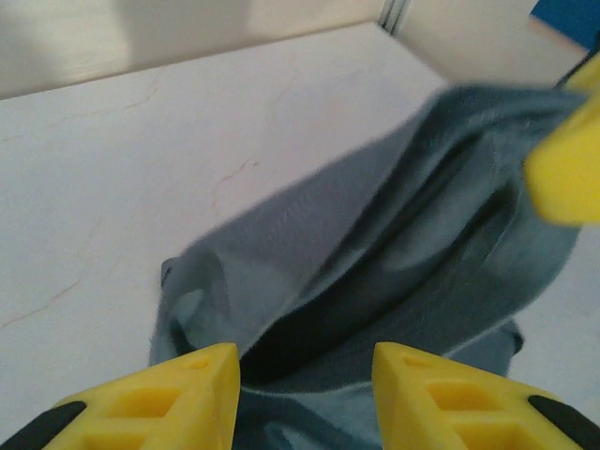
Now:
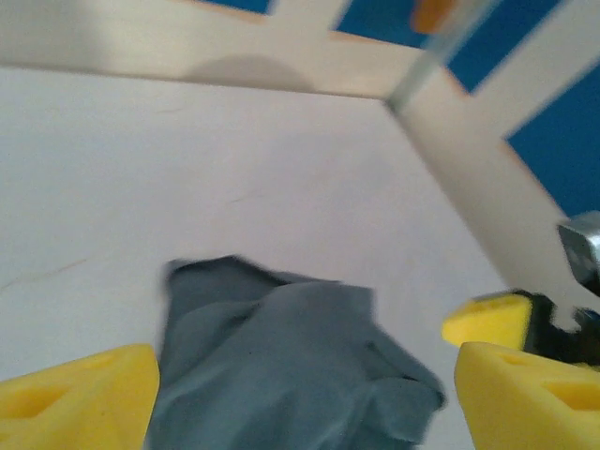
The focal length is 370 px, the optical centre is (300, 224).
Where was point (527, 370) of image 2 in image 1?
on the gripper
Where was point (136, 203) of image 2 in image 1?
[119, 211]
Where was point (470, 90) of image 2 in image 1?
out of view
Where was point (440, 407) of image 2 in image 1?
[518, 350]
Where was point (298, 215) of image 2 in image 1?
[301, 176]
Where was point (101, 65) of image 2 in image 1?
[55, 79]
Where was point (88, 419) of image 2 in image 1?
on the gripper
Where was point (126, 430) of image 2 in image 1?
on the gripper
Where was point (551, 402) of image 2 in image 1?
on the gripper
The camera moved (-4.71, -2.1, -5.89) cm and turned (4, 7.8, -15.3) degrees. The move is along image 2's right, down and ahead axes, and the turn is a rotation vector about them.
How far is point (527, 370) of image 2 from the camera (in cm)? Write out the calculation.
Match in image 1: it moves with the camera, so can't triangulate
Depth by eye ≈ 7.3 cm
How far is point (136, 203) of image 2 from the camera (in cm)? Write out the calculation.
Match in image 1: (119, 211)
Lens distortion: small
With the camera's turn undone = (119, 211) rotated by (-4, -7.8, 15.3) degrees = (61, 179)
Parallax in x = 61 − 136 = -75 px
Pixels from centre = 61 − 300 = -239 px
Depth = (focal length × move right − pixels from centre × move ahead) / parallax = (370 × (-4.71) − (-239) × (-5.89)) / (-75) = (-1742.7 − 1407.71) / (-75) = -3150.41 / (-75) = 42.0 cm
